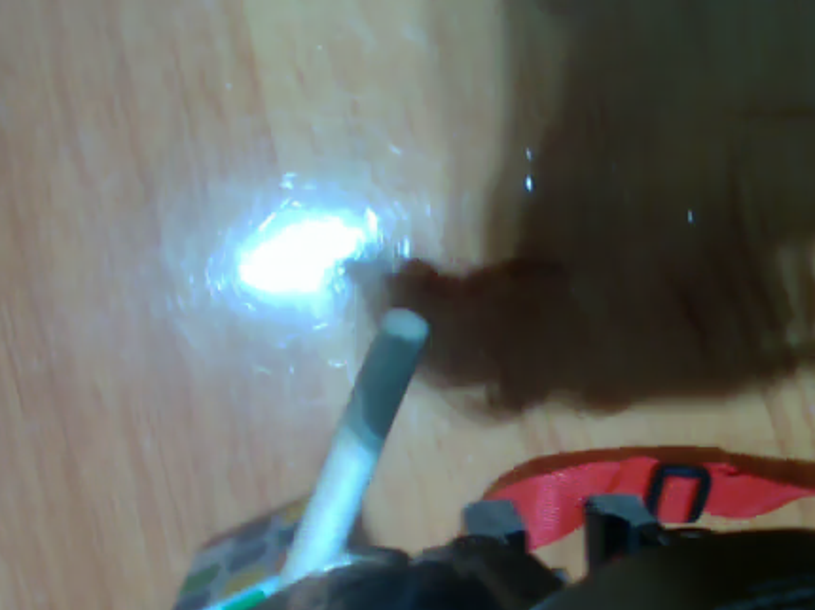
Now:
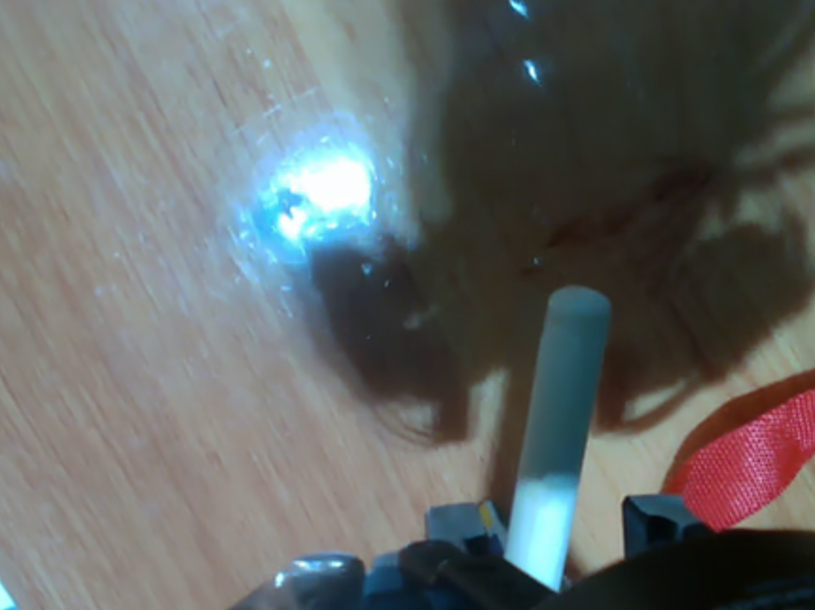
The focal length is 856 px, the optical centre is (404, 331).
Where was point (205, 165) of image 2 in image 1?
[153, 184]
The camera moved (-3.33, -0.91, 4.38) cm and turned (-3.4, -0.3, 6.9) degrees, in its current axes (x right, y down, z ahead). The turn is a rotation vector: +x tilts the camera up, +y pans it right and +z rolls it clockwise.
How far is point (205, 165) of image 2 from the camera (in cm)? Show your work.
Match in image 1: (153, 184)
Lens distortion: small
Corrected for the turn = (153, 184) rotated by (3.4, 0.3, -6.9) degrees = (136, 163)
Parallax in x = 136 − 205 = -69 px
Pixels from centre = 136 − 404 = -268 px
Depth = (focal length × move right − pixels from centre × move ahead) / parallax = (856 × (-3.33) − (-268) × 4.38) / (-69) = (-2850.48 − (-1173.84)) / (-69) = -1676.64 / (-69) = 24.3 cm
